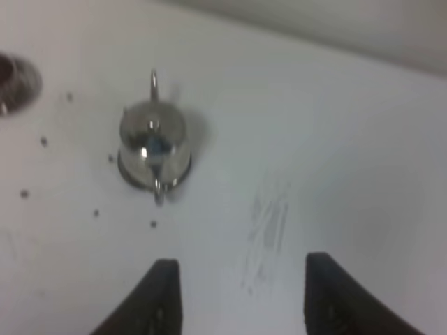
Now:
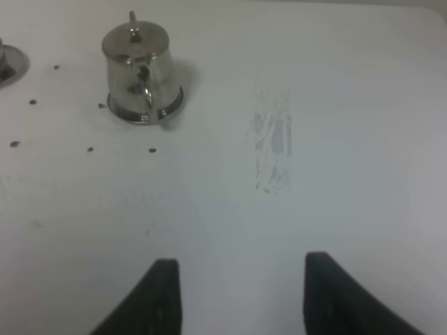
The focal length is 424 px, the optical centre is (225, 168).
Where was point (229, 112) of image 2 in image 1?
[232, 188]
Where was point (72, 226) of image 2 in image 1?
[70, 299]
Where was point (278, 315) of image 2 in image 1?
out of view
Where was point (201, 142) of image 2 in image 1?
[200, 221]
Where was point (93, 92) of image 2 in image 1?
[104, 139]
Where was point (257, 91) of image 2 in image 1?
[264, 167]
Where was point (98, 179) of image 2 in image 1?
[98, 248]
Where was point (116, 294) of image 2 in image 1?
out of view
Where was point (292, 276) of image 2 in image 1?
out of view
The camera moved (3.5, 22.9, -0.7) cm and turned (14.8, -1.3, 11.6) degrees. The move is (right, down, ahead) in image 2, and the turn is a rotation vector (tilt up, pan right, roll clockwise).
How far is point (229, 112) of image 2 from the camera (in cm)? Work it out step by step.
Same point in image 1: (232, 188)
Lens distortion: small
Without the rotation = (232, 188) rotated by (-14.8, 1.3, -11.6) degrees = (258, 298)
Disparity in y = 298 − 112 = 186 px
Pixels from centre = 298 − 168 = 130 px
Depth = (focal length × move down − pixels from centre × move ahead) / disparity = (424 × 22.9 − 130 × (-0.7)) / 186 = (9709.6 − (-91)) / 186 = 9800.6 / 186 = 52.7 cm
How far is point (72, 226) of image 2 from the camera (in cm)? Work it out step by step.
Same point in image 1: (70, 299)
Lens distortion: small
Without the rotation = (70, 299) rotated by (-14.8, 1.3, -11.6) degrees = (106, 463)
Disparity in y = 463 − 226 = 237 px
Pixels from centre = 463 − 168 = 295 px
Depth = (focal length × move down − pixels from centre × move ahead) / disparity = (424 × 22.9 − 295 × (-0.7)) / 237 = (9709.6 − (-206.5)) / 237 = 9916.1 / 237 = 41.8 cm
